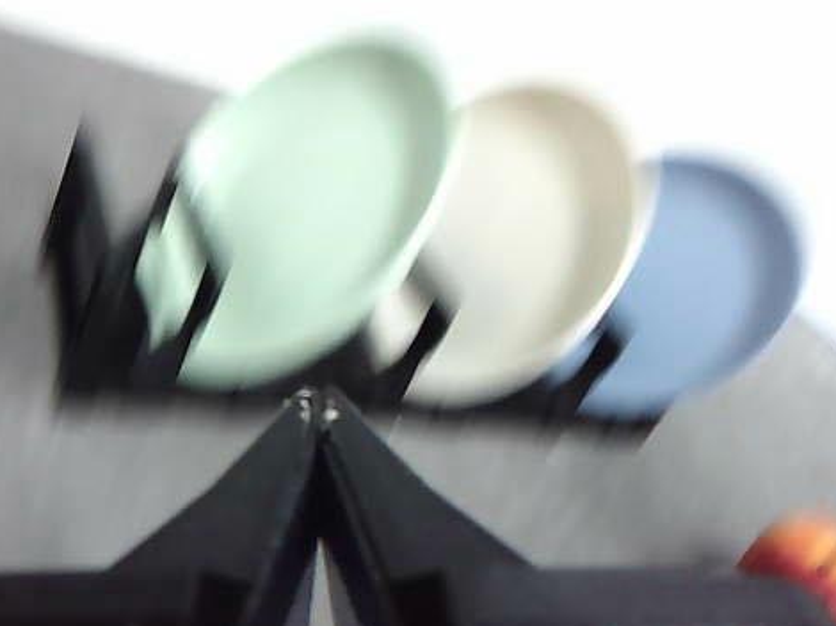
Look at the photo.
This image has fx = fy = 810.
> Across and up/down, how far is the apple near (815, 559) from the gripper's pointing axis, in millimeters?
Right 252 millimeters and down 216 millimeters
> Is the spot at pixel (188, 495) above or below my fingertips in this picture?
Below
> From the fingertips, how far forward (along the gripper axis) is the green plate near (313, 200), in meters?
Approx. 0.297 meters
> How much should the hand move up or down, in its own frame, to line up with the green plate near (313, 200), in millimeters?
Down 52 millimeters
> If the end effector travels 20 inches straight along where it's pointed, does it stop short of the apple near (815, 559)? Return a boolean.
False
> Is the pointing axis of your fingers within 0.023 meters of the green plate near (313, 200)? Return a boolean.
False
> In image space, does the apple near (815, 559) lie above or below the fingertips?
Below
